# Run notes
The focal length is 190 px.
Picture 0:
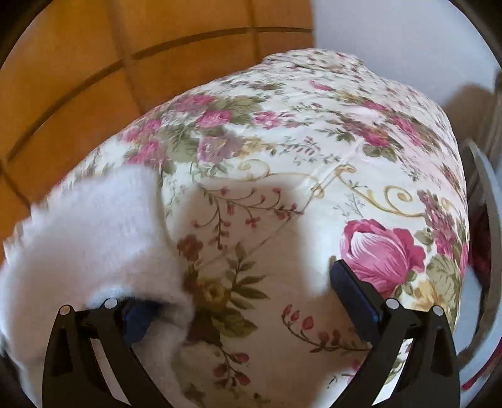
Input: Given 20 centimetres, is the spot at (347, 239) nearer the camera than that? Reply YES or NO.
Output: YES
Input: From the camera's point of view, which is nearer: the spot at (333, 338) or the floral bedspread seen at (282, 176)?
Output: The spot at (333, 338)
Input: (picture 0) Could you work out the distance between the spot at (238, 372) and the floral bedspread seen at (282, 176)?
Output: 14.0 centimetres
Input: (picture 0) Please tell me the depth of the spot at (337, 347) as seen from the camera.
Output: 7.2 centimetres
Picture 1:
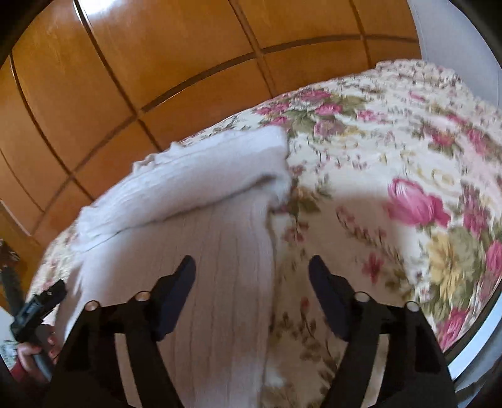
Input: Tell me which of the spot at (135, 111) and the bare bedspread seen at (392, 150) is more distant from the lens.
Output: The spot at (135, 111)
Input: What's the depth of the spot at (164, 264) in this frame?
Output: 16.8 centimetres
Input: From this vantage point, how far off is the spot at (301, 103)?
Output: 34.7 centimetres
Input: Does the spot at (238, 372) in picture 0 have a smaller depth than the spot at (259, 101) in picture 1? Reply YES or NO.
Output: YES
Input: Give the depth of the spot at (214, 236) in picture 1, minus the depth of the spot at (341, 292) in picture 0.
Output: 8.2 centimetres
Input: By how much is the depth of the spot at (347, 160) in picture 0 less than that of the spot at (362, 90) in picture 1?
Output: 15.6 centimetres
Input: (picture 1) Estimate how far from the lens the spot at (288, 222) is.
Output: 16.1 centimetres
